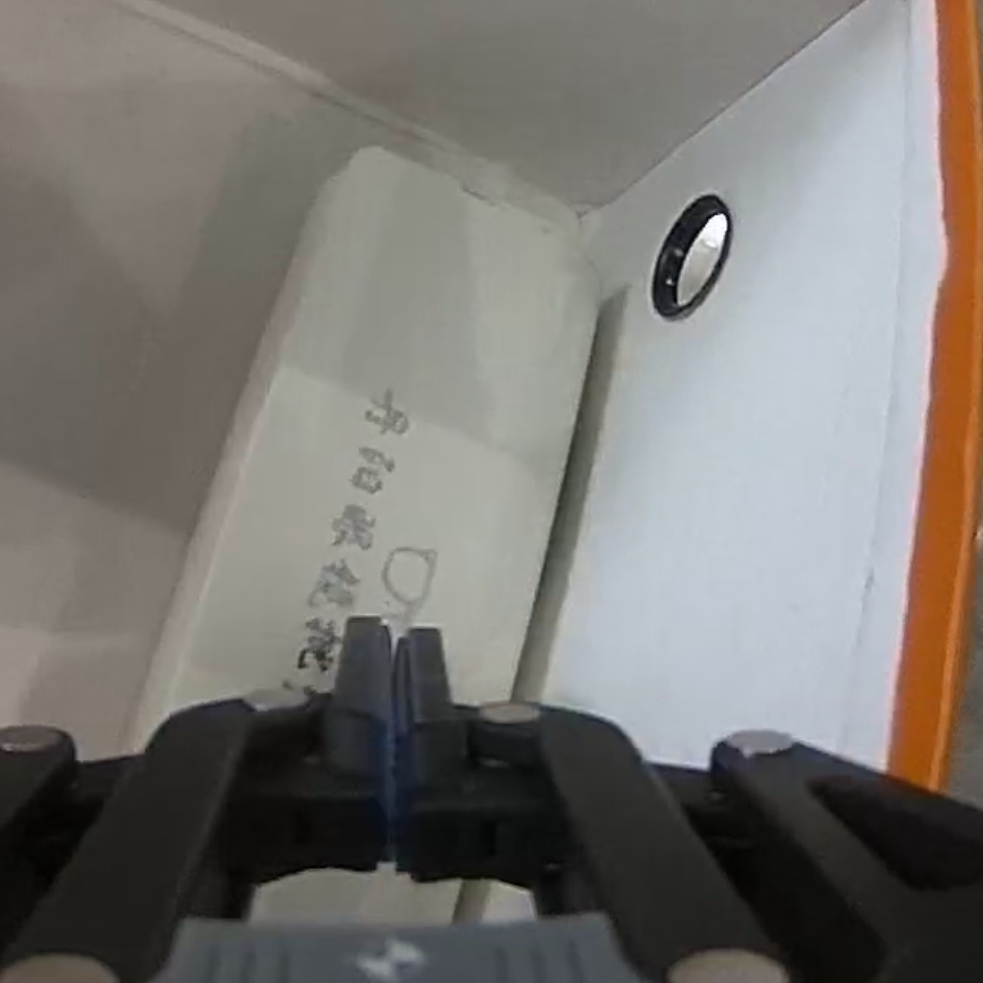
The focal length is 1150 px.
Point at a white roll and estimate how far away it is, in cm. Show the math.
Pixel: (415, 426)
Endpoints: (229, 434), (549, 542)
Size in pixels = sqrt((549 - 229)^2 + (542 - 434)^2) = 338 px
Actual size: about 5.6 cm
Distance from the camera = focal length * actual size / size in pixels = 1150 * 5.6 / 338 = 19.1 cm
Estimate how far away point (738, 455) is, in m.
0.16
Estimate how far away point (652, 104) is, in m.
0.20
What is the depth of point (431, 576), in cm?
17.8
